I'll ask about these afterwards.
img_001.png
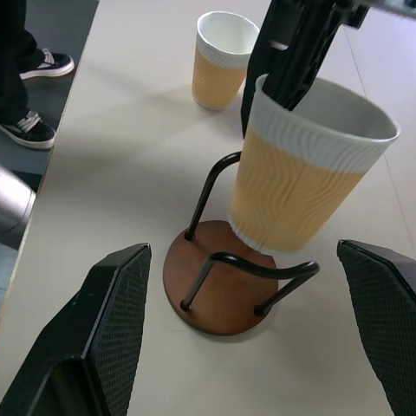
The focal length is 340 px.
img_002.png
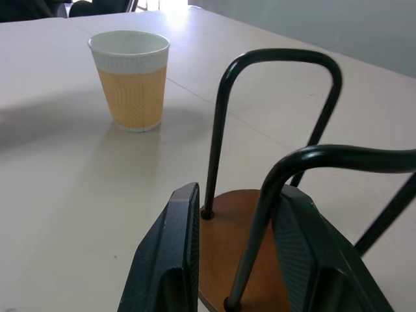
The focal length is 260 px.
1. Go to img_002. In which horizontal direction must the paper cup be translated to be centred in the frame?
Right.
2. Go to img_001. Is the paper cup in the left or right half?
Right.
